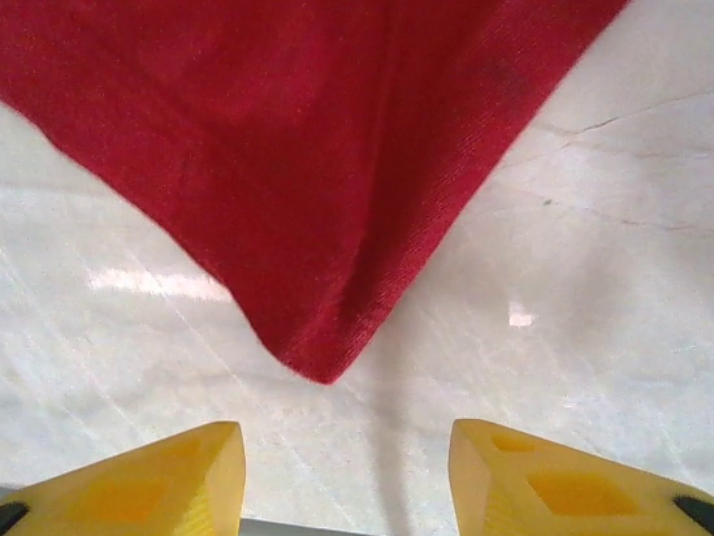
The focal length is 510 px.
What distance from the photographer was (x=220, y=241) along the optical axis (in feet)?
0.379

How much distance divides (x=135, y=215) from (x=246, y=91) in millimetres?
40

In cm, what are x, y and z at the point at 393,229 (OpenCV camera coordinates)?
(0.8, -0.8, 11.0)

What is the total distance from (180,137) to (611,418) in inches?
4.74

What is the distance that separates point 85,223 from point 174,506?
0.272ft

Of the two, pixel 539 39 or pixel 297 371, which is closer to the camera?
pixel 539 39

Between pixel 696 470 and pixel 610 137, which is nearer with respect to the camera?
pixel 610 137

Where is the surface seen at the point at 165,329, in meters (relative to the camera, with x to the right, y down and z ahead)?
(-0.048, 0.016, 0.128)

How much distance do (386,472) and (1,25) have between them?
0.461 feet

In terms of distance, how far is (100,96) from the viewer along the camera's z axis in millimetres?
110

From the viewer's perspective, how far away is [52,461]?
0.145 m

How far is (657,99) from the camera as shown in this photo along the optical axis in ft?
0.339

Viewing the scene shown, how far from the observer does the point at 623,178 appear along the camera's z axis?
0.108m

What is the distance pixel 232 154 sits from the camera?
11.0cm

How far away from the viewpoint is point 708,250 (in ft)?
0.365

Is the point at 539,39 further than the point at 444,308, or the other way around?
the point at 444,308

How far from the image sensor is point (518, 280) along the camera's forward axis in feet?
0.383

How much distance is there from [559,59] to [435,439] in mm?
92

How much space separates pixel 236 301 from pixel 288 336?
0.60 inches

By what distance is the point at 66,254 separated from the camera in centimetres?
12.4

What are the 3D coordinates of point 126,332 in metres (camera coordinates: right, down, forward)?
(-0.059, 0.017, 0.129)
